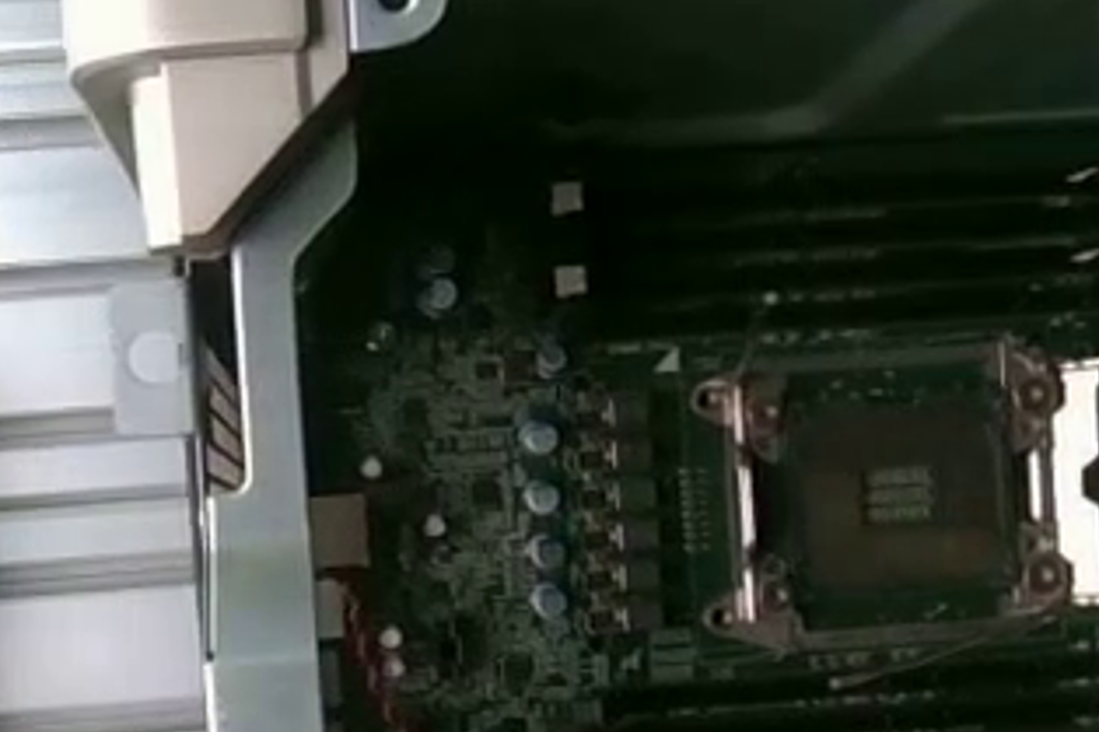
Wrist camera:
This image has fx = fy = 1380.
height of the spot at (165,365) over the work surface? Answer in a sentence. It's 6.0 inches up.
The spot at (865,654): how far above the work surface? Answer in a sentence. Its height is 0.7 inches.
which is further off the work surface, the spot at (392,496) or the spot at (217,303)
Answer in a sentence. It's the spot at (217,303).
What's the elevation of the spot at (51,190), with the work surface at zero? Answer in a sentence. Its height is 0.0 inches.
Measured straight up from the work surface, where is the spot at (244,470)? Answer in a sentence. It's 5.9 inches up.
